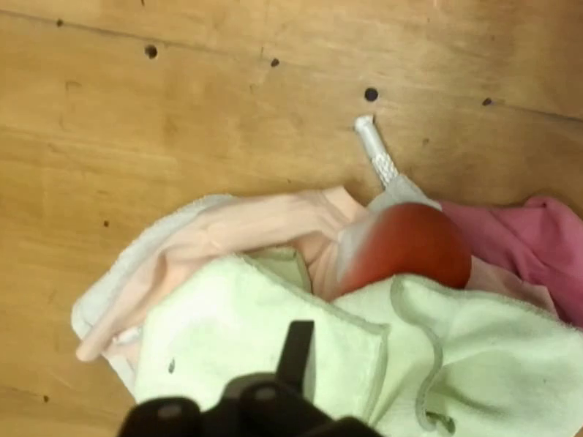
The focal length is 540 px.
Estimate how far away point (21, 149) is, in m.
0.413
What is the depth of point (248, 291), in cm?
32.0
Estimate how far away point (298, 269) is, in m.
0.360
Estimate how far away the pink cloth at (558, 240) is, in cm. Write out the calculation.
Physical size ≈ 5.4 cm
Edges: (527, 282), (577, 216)
Size in the image = √((577 − 527)² + (282 − 216)²) = 83 px
Depth = focal length × physical size / size in the image = 540 × 5.4 / 83 = 35.1 cm
